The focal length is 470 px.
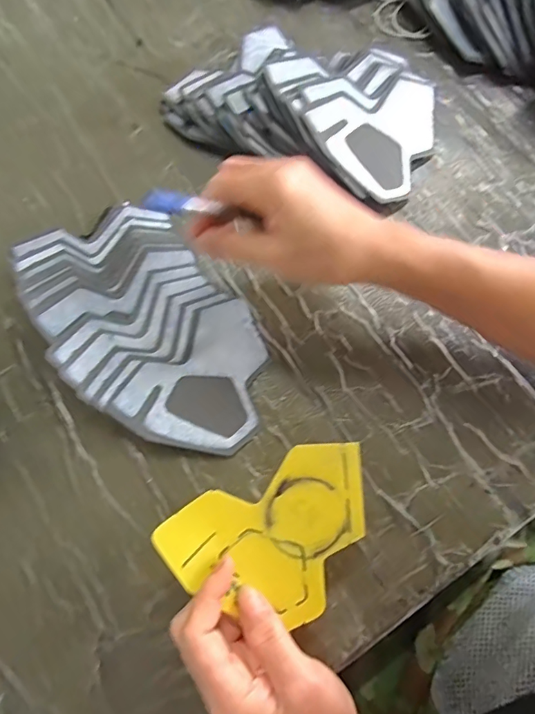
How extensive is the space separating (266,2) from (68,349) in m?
0.391

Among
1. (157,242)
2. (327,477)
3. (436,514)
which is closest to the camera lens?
(327,477)

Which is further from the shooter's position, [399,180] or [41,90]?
[41,90]

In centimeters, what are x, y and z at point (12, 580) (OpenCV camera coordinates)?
(-17.6, 15.4, 32.2)

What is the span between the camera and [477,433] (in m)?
0.340

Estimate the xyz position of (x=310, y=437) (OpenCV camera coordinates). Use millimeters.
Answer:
(31, 60, 345)

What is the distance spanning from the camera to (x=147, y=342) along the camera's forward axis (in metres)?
0.349

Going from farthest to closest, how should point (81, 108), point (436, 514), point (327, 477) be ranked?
1. point (81, 108)
2. point (436, 514)
3. point (327, 477)

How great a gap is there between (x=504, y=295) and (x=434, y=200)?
6.04 inches

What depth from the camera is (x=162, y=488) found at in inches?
13.40

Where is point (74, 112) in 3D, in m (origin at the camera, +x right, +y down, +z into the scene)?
(-0.177, -0.224, 0.428)

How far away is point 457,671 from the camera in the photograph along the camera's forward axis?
0.329 m

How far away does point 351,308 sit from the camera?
1.220 feet

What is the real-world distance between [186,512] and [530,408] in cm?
25.9

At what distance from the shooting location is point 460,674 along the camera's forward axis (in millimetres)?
327

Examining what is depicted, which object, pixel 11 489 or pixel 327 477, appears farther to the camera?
pixel 11 489

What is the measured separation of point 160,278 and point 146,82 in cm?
21.3

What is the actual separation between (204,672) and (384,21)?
1.806ft

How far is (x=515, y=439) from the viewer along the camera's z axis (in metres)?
0.338

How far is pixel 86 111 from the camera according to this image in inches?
16.82

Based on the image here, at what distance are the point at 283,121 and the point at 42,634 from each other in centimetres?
41.2

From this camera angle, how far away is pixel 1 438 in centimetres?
35.0
